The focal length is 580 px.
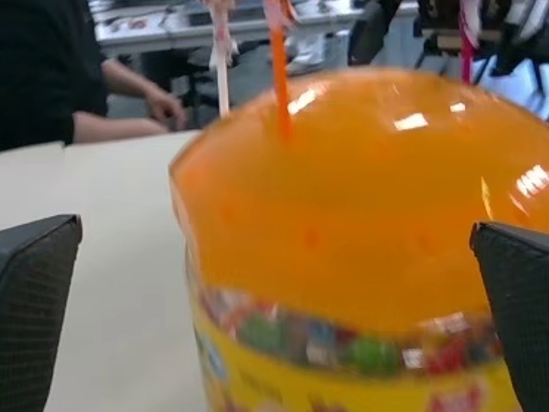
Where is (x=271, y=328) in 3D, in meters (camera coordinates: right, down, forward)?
(-0.001, 0.035, 0.165)

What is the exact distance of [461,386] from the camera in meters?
0.165

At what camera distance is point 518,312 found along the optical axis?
0.089 metres

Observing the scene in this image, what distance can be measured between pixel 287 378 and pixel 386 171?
0.216ft

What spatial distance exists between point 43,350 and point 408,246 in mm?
98

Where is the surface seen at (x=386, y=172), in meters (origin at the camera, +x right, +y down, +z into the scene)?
(0.030, -0.009, 0.163)

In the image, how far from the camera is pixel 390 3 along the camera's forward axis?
40.5 cm

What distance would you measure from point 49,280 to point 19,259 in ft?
0.037

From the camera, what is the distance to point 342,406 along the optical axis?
16.7cm

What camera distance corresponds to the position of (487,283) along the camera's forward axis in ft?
0.329

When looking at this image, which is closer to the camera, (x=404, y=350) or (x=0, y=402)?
(x=0, y=402)

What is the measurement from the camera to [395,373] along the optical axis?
0.522 ft

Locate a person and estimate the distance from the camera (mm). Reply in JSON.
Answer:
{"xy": [37, 24], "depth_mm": 920}

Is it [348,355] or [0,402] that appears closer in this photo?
[0,402]

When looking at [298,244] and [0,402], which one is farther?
[298,244]

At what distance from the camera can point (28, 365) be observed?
74 millimetres

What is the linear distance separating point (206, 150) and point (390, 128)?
0.061m

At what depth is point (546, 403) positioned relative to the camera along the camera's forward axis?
0.082 m
